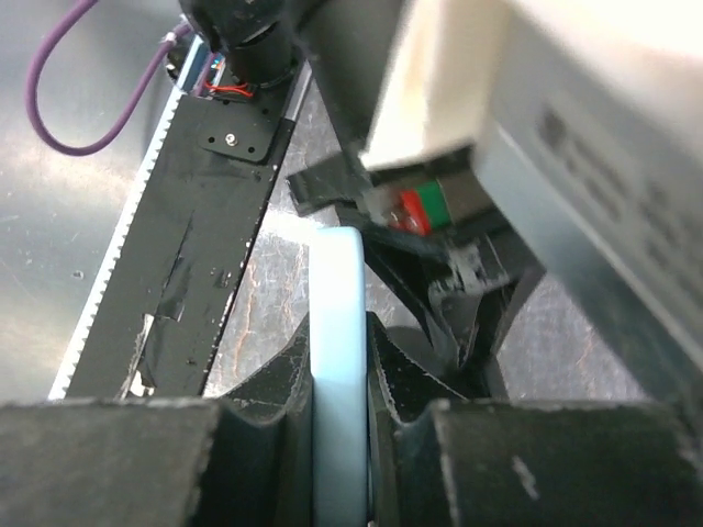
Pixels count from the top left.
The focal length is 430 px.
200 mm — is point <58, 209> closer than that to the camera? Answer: No
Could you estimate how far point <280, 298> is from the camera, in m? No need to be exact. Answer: 0.37 m
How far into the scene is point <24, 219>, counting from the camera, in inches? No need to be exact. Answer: 16 in
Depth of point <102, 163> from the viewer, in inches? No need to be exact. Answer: 16 in
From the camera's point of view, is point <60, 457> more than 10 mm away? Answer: Yes
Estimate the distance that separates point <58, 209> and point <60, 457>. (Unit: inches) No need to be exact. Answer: 18 in
